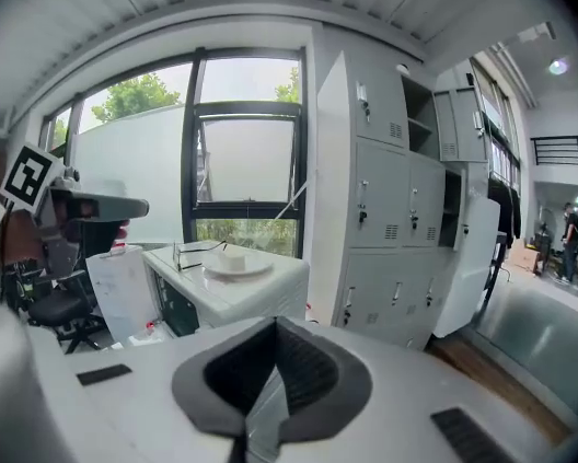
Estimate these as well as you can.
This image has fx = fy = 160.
From the camera, how far is the spot at (196, 288) (mm)?
Roughly 229mm.
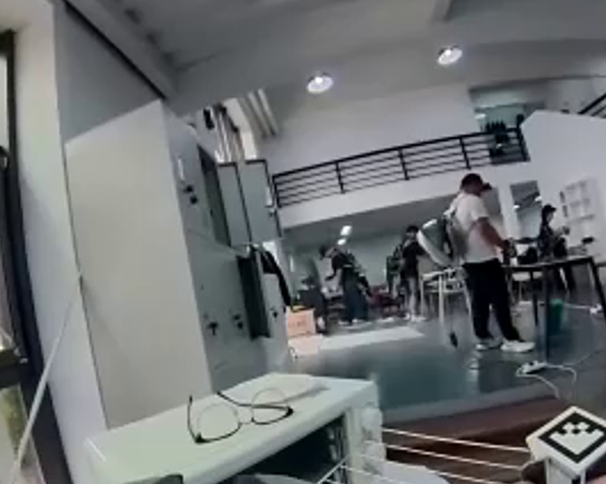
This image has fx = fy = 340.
From the camera, how far is the spot at (17, 195) (mm)?
Roughly 1037mm.
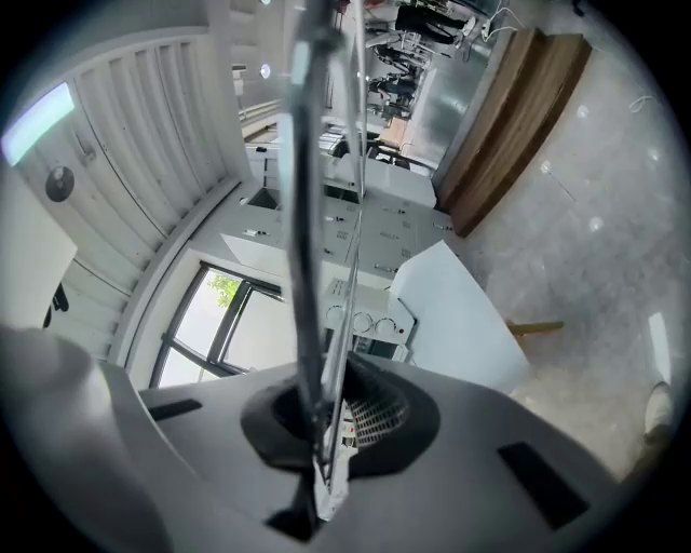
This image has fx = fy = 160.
From the camera, how far is the spot at (475, 184) (mm)?
Roughly 1005mm.
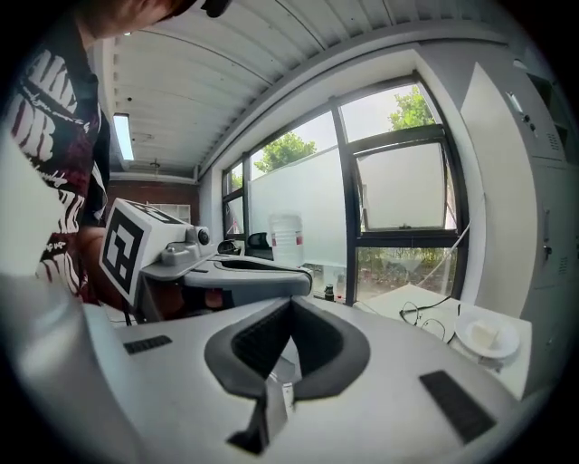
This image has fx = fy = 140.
From the camera, how far is the spot at (278, 208) (mm)?
Roughly 1786mm.
